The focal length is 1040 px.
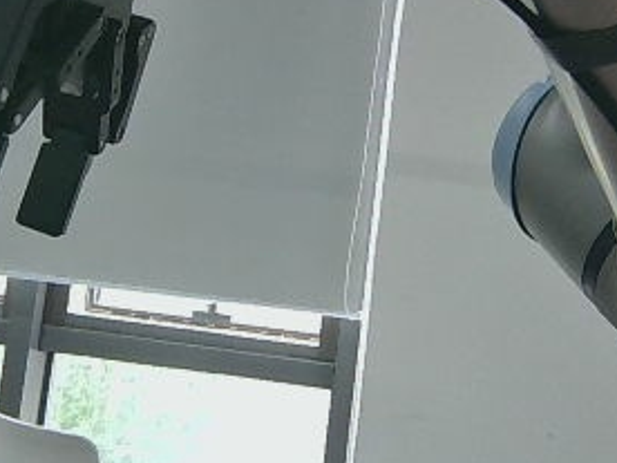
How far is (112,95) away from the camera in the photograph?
43.0 centimetres

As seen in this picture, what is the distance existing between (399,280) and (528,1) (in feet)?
6.654

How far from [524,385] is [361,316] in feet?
1.310

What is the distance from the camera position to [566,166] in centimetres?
62.0

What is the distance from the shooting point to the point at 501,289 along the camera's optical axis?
2.410 m

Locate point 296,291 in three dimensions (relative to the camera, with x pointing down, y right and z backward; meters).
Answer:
(0.144, -0.030, -2.519)

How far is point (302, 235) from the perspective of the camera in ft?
8.267

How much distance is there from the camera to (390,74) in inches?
98.04

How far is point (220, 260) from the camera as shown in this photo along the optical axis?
2.533m

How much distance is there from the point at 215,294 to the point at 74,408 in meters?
0.585

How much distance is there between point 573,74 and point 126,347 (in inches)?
96.82

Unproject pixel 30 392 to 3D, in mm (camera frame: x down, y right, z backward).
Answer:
(424, -735, -2745)

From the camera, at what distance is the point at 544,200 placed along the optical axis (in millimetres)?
633

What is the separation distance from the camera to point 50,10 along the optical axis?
35.1 cm

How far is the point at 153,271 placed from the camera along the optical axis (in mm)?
2544

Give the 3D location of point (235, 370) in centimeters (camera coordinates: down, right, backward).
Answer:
(36.2, -19.2, -274.8)

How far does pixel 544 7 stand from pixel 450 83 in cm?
207.3

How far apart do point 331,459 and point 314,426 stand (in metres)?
0.124
